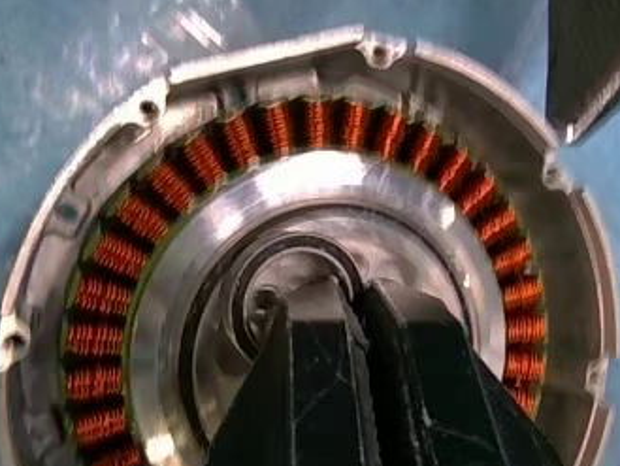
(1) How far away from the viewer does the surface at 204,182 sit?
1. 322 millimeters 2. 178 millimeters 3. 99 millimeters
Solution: 3
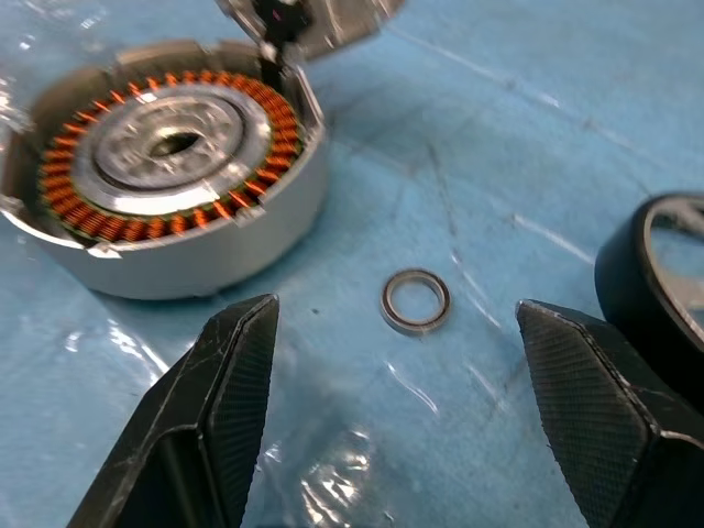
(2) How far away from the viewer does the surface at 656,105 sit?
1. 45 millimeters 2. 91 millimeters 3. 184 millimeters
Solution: 3
